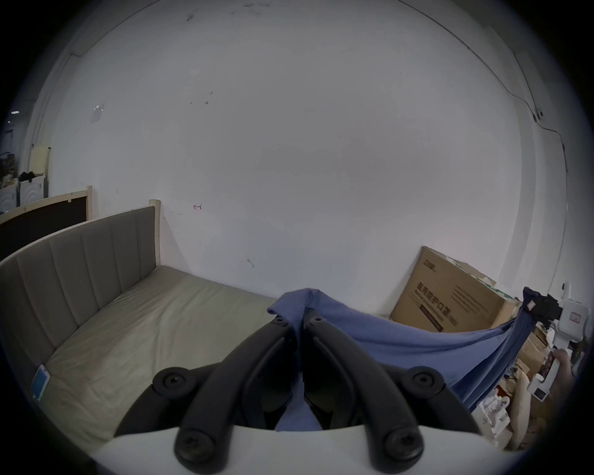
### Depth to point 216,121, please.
The depth is 0.681 m.

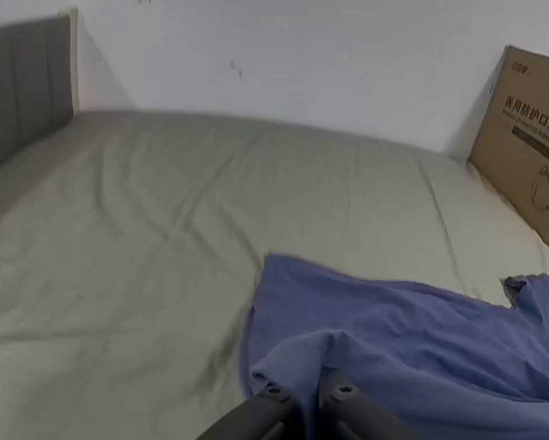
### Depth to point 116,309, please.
The depth is 0.370 m.

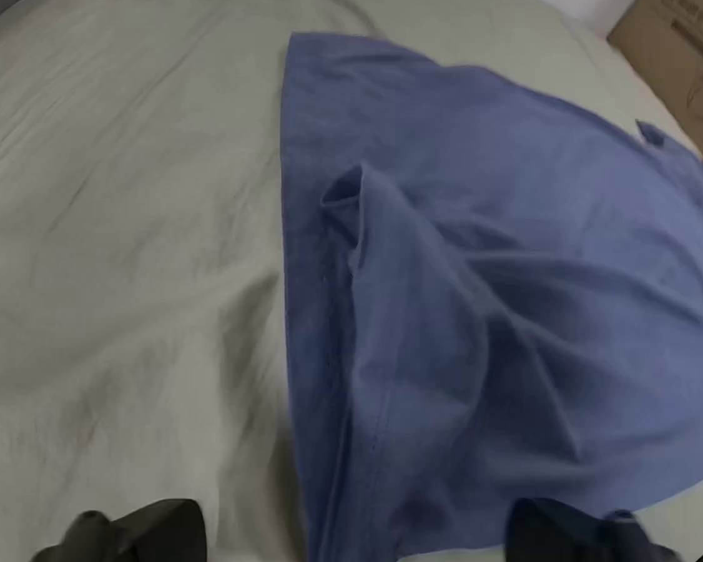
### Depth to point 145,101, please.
The depth is 0.190 m.

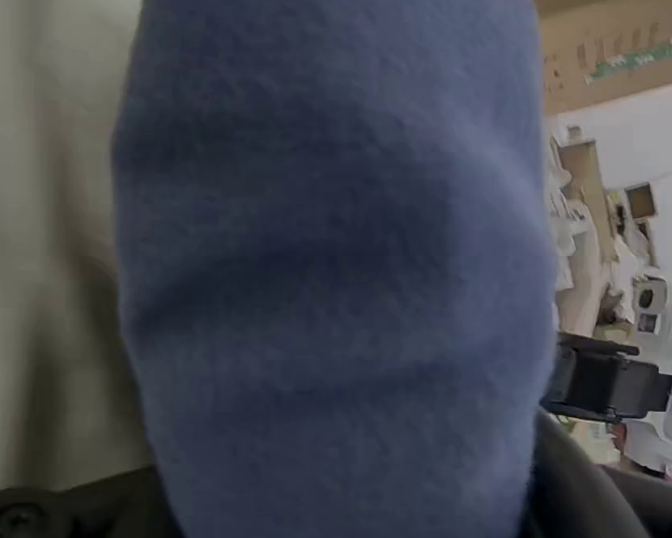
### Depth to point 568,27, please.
The depth is 0.682 m.

